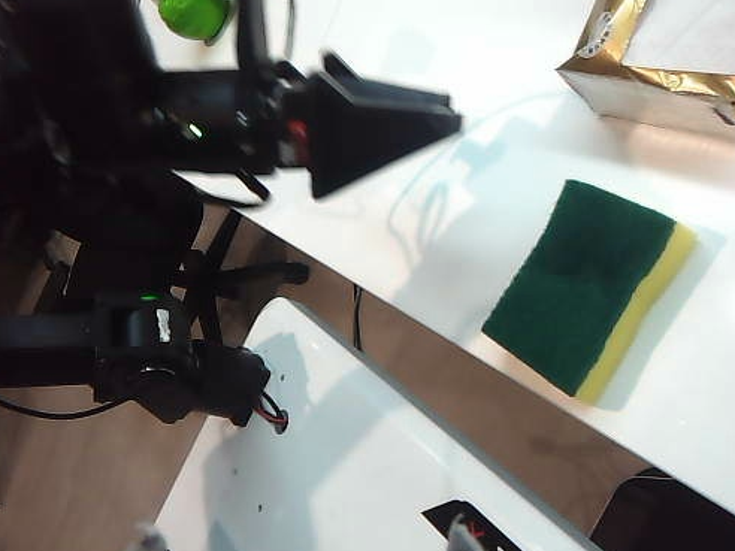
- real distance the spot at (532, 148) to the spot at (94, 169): 27 cm.
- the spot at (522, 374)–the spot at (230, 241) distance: 200 cm.
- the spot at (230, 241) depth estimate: 231 cm.
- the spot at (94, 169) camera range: 36 cm.
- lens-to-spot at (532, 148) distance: 44 cm.
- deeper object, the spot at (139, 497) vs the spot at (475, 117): The spot at (139, 497).
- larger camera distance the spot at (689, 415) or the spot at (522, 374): The spot at (522, 374).
